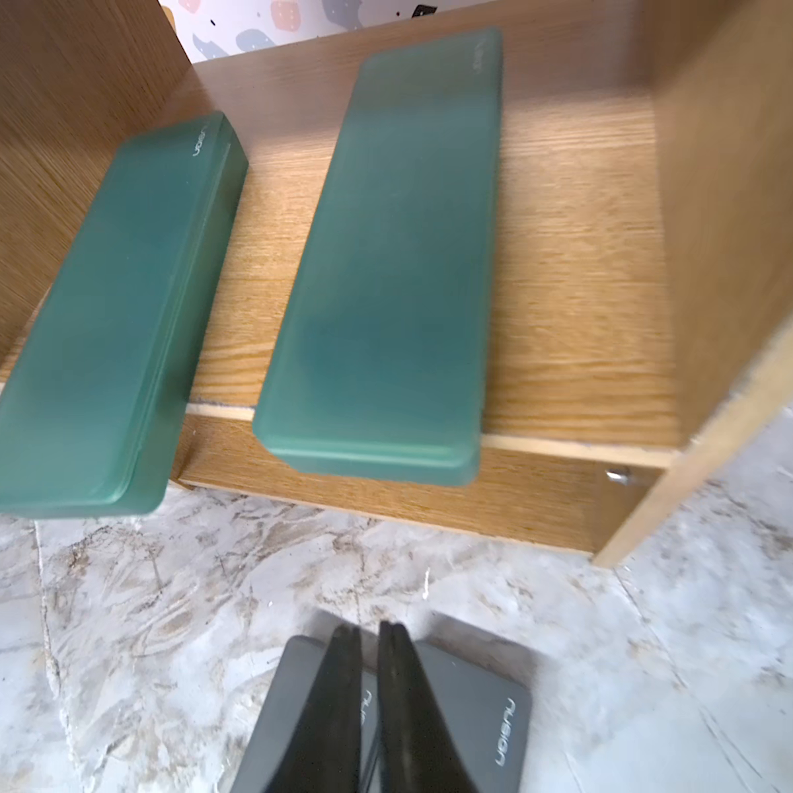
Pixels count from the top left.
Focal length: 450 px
Input: Need depth of the green case at (78,444) from the camera. (in inches) Round it.
Output: 6 inches or so.
Input: Length of the green case at (78,444) (inches)? Round it.
Output: 7 inches, roughly.
